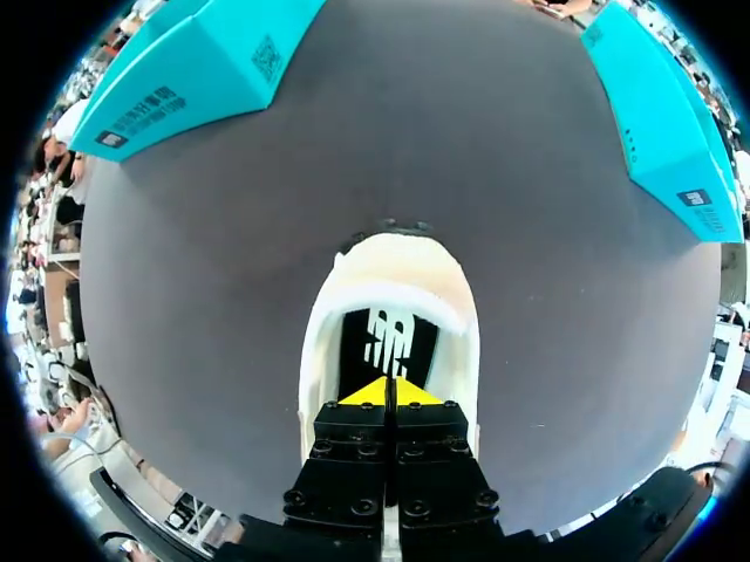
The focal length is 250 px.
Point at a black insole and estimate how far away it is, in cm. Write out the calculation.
Position in the image: (381, 345)
Edges: (340, 353), (431, 358)
Span in pixels = √((431 − 340)² + (358 − 353)²) = 91 px
Physical span ≈ 5.5 cm
Depth = focal length × physical span / span in pixels = 250 × 5.5 / 91 = 15.1 cm
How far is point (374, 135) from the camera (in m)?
0.175
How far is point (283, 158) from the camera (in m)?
0.177
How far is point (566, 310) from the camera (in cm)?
18.7
